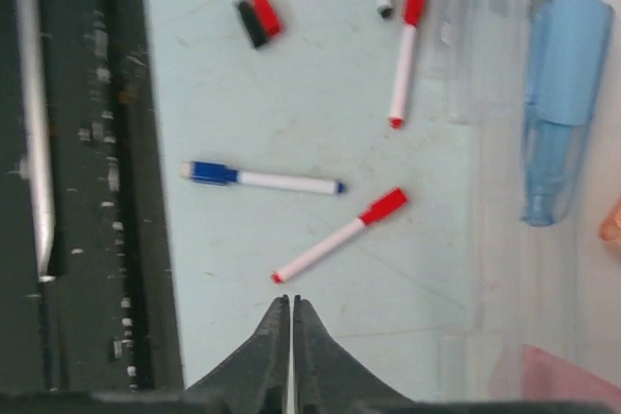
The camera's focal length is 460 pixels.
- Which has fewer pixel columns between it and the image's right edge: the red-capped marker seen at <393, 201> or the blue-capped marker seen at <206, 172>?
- the red-capped marker
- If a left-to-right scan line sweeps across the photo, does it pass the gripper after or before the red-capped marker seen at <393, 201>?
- before
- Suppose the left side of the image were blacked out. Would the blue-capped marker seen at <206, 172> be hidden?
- yes
